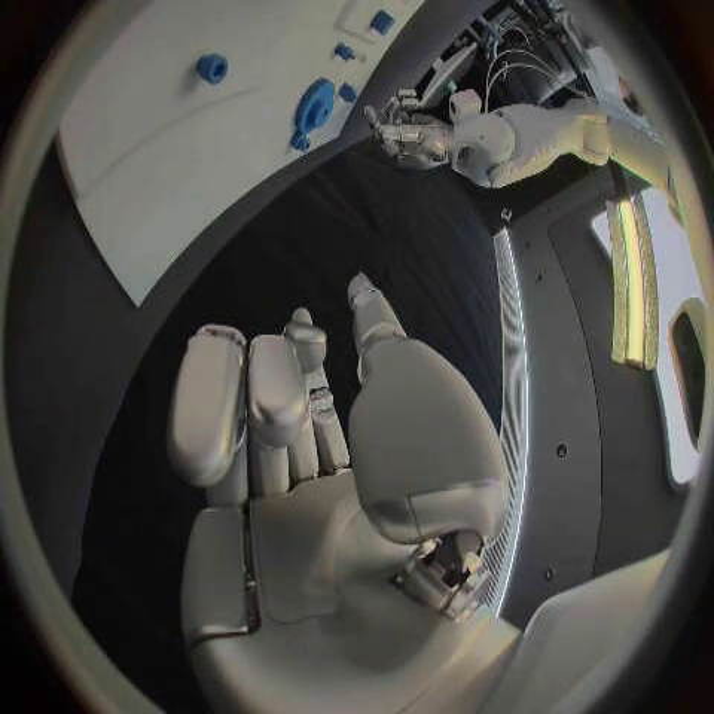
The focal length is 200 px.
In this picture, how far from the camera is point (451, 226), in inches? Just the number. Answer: 55.4
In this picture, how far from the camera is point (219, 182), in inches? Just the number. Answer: 5.6
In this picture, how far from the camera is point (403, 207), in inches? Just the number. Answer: 42.7
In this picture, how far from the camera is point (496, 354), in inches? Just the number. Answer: 55.4
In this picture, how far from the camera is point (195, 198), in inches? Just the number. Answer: 4.9
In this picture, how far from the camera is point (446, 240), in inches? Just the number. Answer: 51.2
